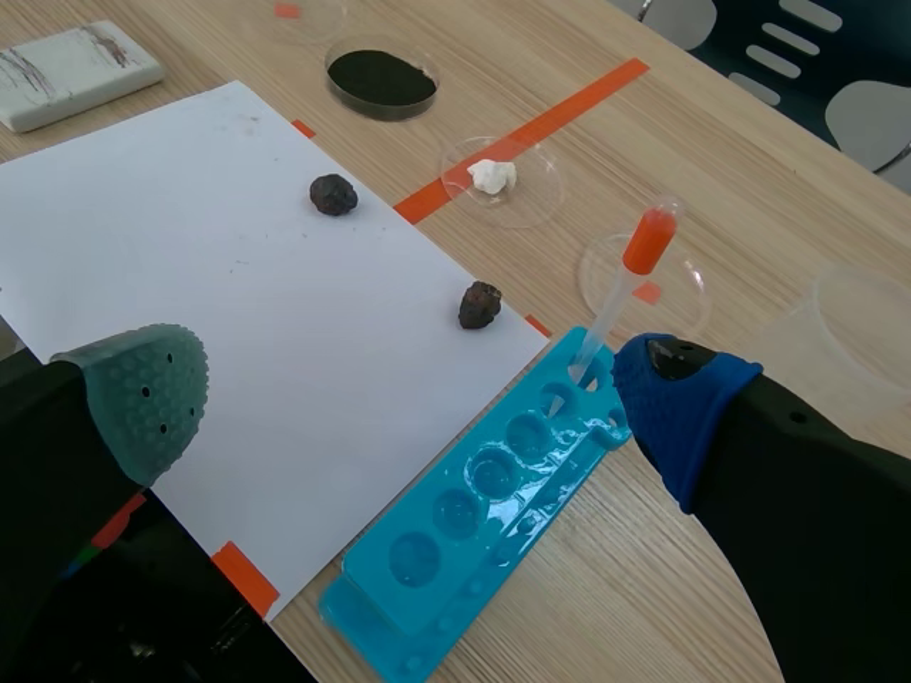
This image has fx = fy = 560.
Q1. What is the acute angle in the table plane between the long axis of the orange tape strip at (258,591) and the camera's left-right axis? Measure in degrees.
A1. 42

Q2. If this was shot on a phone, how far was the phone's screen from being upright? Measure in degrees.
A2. 58

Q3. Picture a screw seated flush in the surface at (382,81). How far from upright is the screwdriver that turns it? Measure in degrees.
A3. 2

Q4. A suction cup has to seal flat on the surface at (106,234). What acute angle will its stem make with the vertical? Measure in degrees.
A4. 1

